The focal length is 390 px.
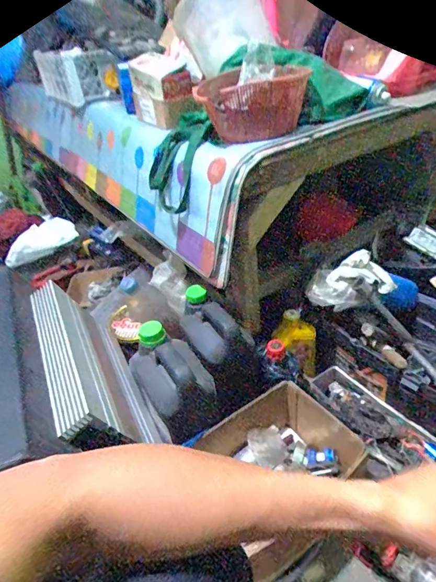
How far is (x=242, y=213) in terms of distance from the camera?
0.688 metres

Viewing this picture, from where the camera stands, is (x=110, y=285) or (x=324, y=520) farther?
(x=110, y=285)

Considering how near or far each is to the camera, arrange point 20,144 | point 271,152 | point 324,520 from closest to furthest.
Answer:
point 324,520, point 271,152, point 20,144

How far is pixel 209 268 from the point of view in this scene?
77.0 cm

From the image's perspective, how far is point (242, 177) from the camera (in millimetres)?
654

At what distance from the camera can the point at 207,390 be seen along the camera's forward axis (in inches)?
29.00

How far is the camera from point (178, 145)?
2.545 feet

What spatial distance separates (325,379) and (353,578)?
1.321 feet

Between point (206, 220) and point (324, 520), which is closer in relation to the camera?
point (324, 520)

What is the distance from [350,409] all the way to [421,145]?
0.620 m

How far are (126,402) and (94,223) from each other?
1057 millimetres

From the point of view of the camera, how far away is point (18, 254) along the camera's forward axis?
155.1cm

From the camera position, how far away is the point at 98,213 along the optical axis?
1.484 metres

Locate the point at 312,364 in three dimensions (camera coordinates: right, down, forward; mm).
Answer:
(230, 177, 956)

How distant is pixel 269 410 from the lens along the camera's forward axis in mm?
796

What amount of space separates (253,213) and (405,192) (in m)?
0.481

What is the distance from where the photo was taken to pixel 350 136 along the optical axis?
0.785 m

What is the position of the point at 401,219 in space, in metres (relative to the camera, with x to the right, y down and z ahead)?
(0.468, -0.183, 1.005)

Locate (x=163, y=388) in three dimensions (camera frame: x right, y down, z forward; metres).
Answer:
(-0.100, 0.178, 0.725)

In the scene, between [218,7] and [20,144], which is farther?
[20,144]

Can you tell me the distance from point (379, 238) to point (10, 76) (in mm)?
1296

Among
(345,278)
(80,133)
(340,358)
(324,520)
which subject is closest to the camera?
(324,520)

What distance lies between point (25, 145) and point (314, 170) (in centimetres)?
135.2
